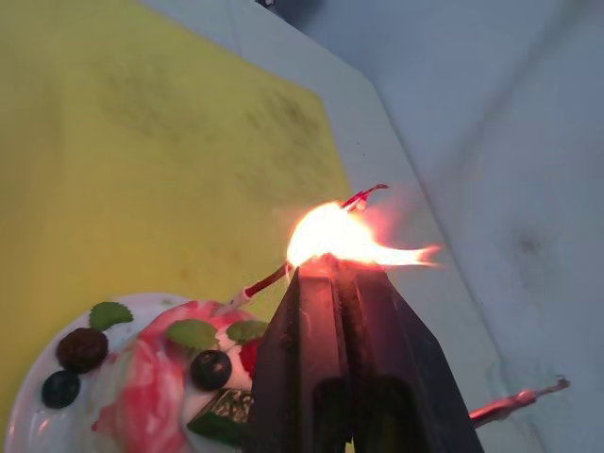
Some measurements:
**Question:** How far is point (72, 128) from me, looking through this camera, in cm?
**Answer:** 22.9

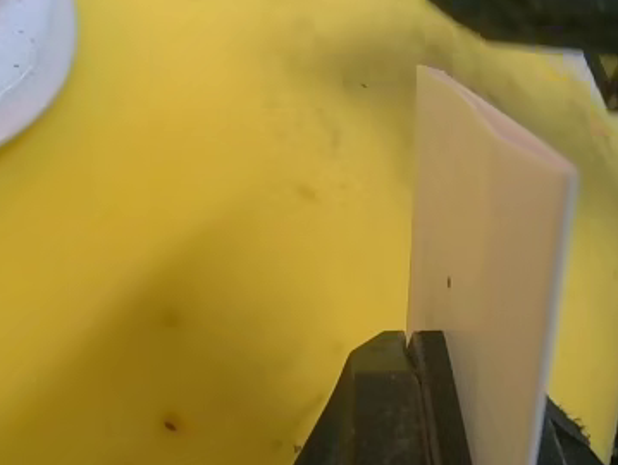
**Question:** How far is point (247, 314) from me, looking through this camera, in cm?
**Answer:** 15.8

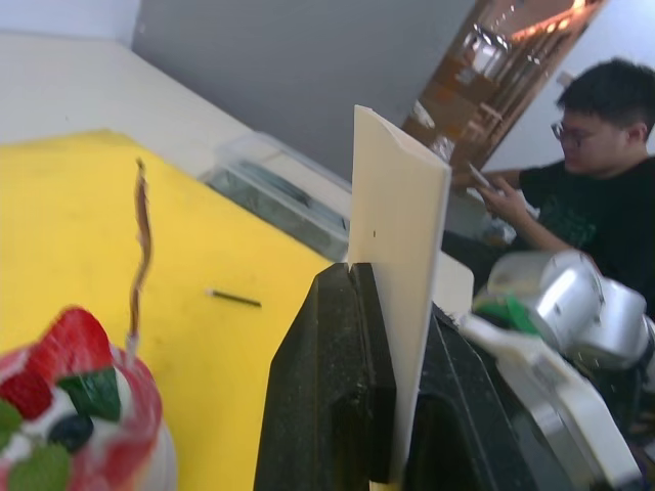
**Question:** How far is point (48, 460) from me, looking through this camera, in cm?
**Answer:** 14.4

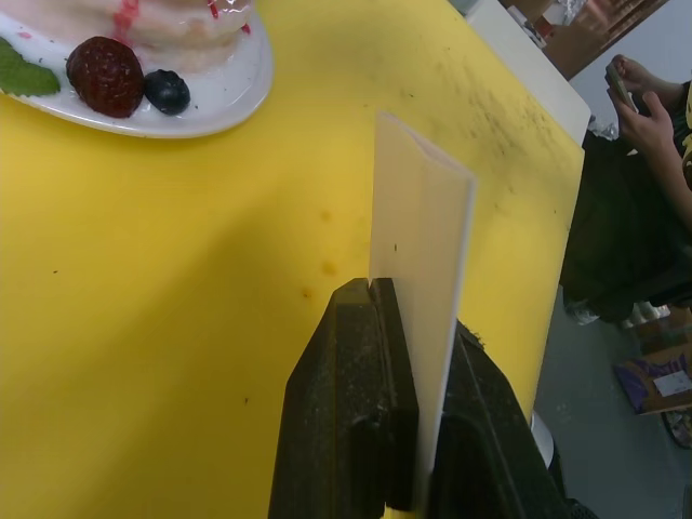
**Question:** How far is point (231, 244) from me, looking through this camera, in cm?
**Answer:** 13.6

